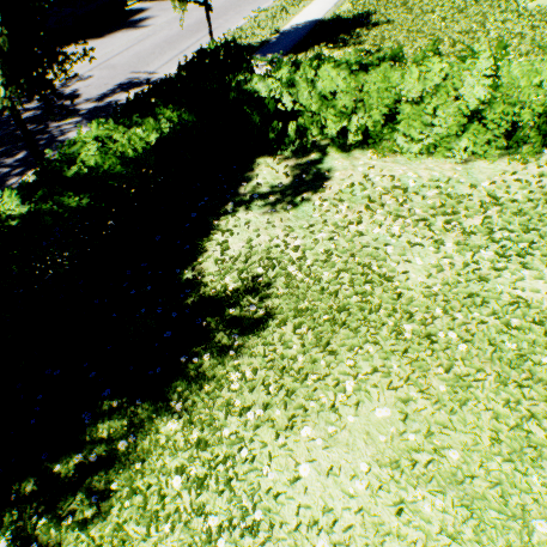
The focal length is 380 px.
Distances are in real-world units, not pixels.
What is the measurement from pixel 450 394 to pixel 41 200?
519cm

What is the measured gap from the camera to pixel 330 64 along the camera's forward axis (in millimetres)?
6812

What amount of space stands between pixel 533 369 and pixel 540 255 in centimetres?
163

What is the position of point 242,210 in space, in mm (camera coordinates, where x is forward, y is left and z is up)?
(6556, 554, 1114)

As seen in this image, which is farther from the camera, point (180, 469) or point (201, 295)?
point (201, 295)

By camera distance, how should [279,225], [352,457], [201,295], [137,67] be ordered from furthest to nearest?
[137,67] → [279,225] → [201,295] → [352,457]

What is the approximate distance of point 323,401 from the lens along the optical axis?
3.89 metres

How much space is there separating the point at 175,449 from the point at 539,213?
5333 mm

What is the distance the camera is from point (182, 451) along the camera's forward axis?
150 inches

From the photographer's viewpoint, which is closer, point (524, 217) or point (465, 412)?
point (465, 412)

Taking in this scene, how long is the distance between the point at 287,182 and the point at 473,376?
14.2ft

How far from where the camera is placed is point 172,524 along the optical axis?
3.39 metres

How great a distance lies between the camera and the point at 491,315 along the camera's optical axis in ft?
14.4

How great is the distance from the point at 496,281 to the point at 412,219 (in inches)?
54.9

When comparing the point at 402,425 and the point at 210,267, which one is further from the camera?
the point at 210,267

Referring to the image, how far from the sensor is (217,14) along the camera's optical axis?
17138 mm

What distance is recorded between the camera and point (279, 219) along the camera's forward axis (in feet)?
20.3

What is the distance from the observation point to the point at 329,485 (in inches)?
135

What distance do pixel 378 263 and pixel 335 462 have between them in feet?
8.12

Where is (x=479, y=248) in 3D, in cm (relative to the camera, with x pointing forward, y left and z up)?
(501, -256, 34)

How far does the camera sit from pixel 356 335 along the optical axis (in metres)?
4.38

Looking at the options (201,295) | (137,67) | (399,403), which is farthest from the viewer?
(137,67)

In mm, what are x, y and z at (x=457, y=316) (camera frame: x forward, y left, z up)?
(4378, -1987, -450)
